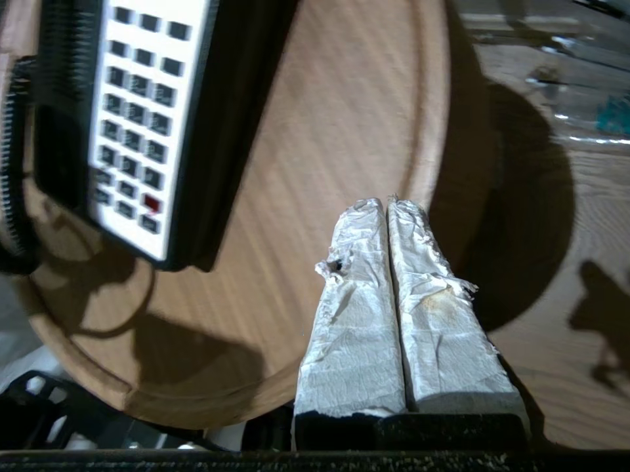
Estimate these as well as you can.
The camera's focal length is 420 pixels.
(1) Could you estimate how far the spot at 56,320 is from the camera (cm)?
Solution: approximately 35.9 cm
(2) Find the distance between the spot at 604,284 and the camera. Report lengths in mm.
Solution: approximately 659 mm
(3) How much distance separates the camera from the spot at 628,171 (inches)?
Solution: approximately 24.6 in
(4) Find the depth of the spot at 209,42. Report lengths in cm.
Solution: approximately 20.5 cm
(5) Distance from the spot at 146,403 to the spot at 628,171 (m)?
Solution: approximately 0.726 m
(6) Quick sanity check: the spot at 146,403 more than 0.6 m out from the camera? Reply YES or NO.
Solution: NO
